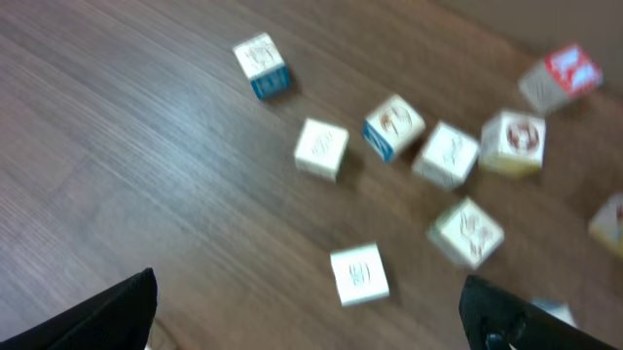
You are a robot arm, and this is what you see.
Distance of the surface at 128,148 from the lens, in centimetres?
25.3 cm
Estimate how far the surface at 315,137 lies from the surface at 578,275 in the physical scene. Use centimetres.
20.4 cm
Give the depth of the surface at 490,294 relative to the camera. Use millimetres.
81 mm
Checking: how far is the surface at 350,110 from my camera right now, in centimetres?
25.3 cm
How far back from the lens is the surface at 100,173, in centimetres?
24.9 cm
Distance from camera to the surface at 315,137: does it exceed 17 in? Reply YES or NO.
NO
